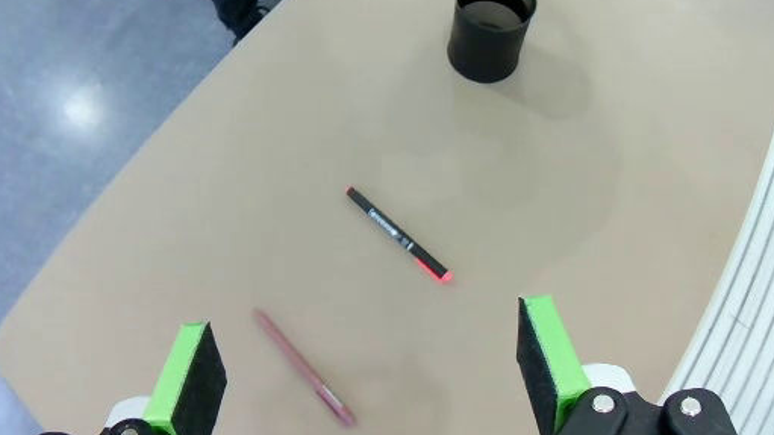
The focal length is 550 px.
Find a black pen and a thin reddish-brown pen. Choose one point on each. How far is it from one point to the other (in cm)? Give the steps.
Black pen: pixel (385, 223), depth ≈ 53.4 cm
Thin reddish-brown pen: pixel (305, 370), depth ≈ 49.0 cm
Gap in the image plane ≈ 15.5 cm
Depth gap = 53.4 − 49.0 = 4.4 cm
Distance = √(gap in the image plane² + depth gap²) = √(15.5² + 4.4²) = 16.1 cm
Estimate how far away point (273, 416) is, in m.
0.478
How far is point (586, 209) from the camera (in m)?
0.534
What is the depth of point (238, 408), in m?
0.482
